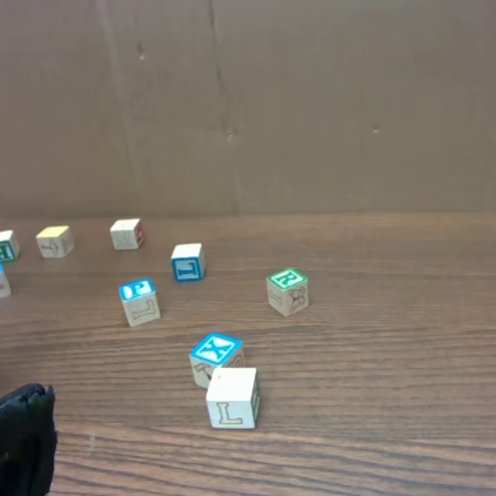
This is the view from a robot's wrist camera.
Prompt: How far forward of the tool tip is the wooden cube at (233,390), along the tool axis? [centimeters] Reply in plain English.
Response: About 16.0 cm, forward only.

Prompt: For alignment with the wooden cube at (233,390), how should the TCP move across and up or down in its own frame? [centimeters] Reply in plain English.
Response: The gripper should go 4.0 cm to the left and 14.1 cm down.

